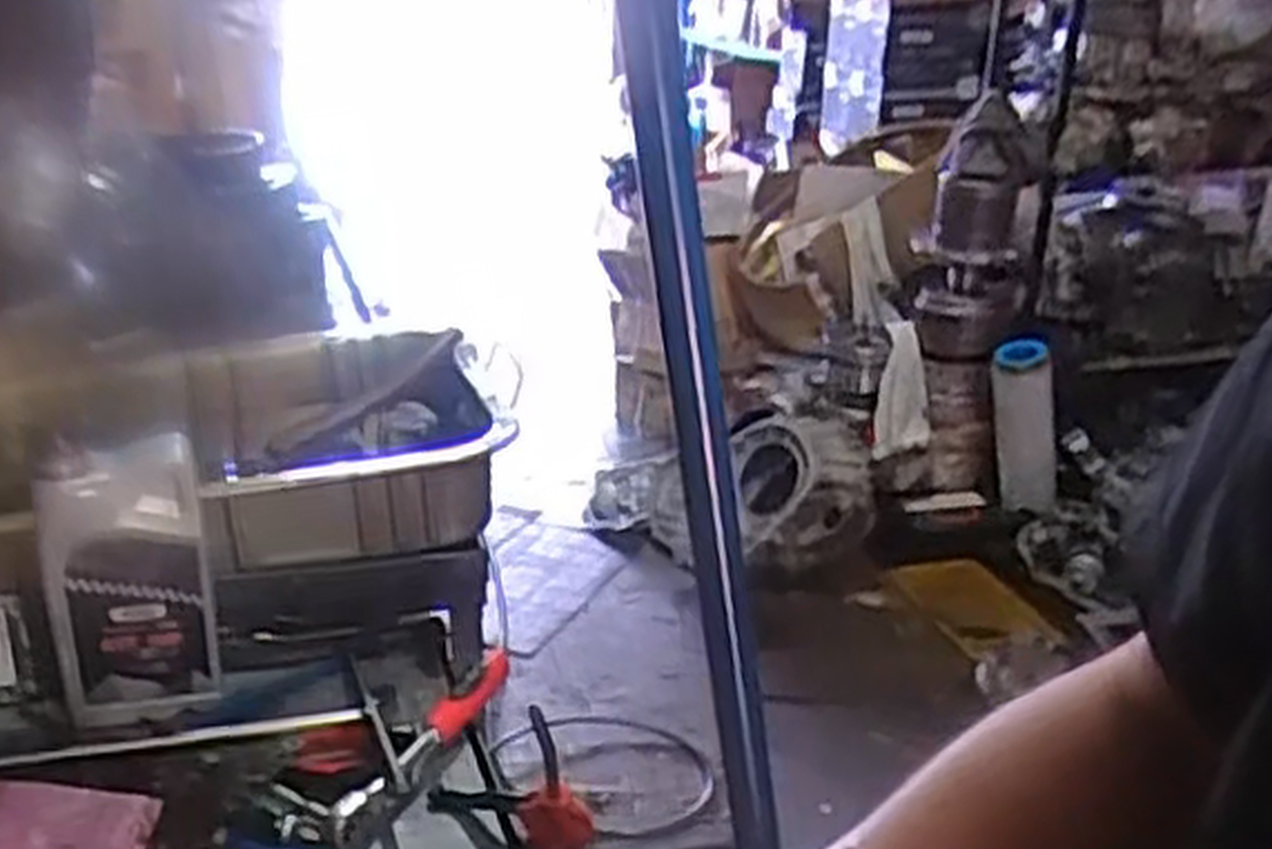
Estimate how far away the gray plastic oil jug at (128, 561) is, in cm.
96.0
